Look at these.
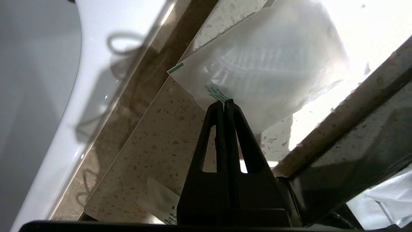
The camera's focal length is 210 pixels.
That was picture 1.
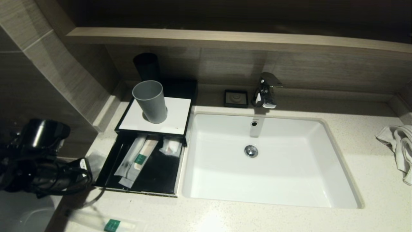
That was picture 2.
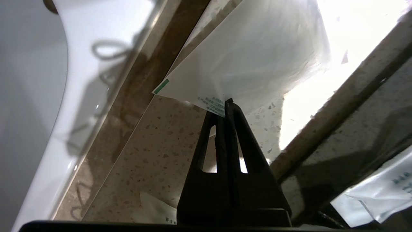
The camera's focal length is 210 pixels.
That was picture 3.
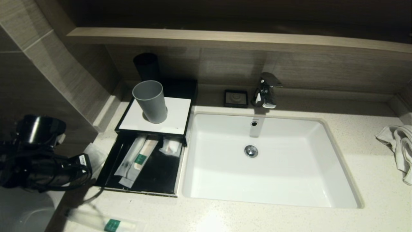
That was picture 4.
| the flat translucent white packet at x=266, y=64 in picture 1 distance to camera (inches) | 4.9 |
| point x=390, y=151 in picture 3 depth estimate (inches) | 5.3 |
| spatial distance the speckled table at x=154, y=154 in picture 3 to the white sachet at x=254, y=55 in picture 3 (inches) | 4.1 |
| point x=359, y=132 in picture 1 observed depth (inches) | 5.2 |
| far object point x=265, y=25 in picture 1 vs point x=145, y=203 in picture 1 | point x=145, y=203 in picture 1 |
